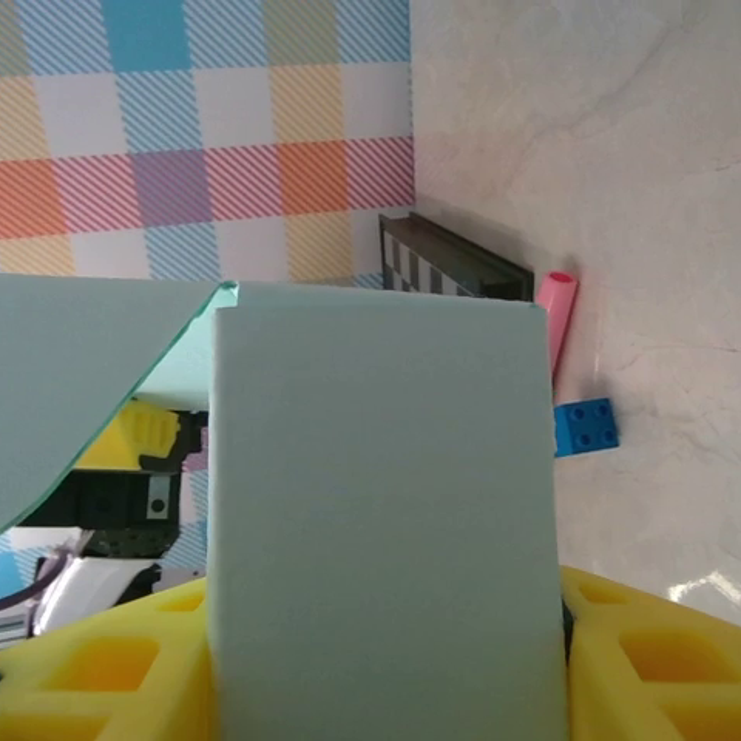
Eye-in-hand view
Does the right half of the photo contain less or more of the blue block at pixel x=585, y=423 than the left half?
more
If you had to nudge the pink toy out of the gripper's reach, which direction, right or left, in the camera frame would you nudge it?
right
On which side of the pink toy, left or right as the camera sees it, should a brace go so it doesn't tip when the gripper pushes it sideways?
right
